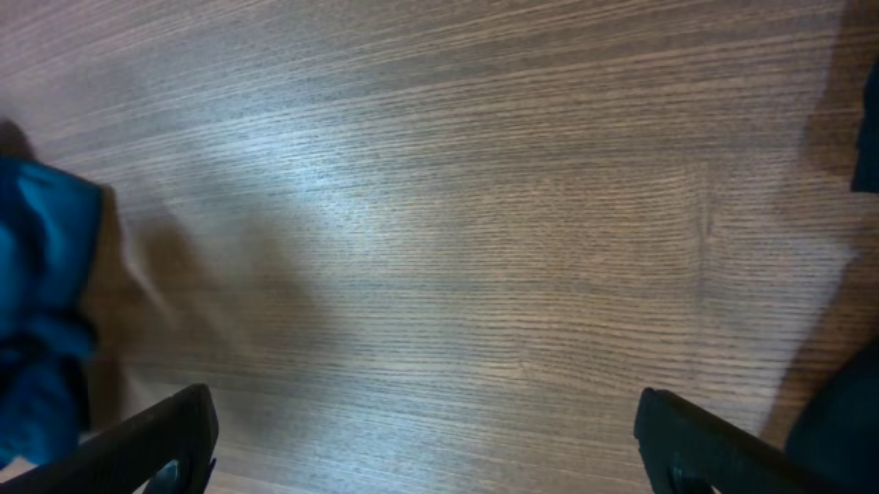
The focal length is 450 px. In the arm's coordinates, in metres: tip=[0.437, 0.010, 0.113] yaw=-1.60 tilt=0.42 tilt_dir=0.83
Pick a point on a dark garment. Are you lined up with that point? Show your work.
Dark garment: at (50, 203)
Going straight down, the gripper lands at: (520, 281)
Error right in the picture ~ -0.307 m
Error up in the picture ~ 0.031 m
Picture right, in the arm's axes = (cos(yaw), sin(yaw)) = (cos(-1.60), sin(-1.60)) = (-0.029, -1.000)
Picture up, in the arm's axes = (-sin(yaw), cos(yaw)) = (1.000, -0.029)
Move = error right * picture right + error up * picture up = -0.307 * (-0.029, -1.000) + 0.031 * (1.000, -0.029) = (0.040, 0.306) m
Target = tip + move = (0.437, 0.010) + (0.040, 0.306) = (0.477, 0.316) m
Distance to move = sqrt(0.040**2 + 0.306**2) = 0.309 m
Lined up (within 0.02 m)? 0.309 >= 0.02, so no
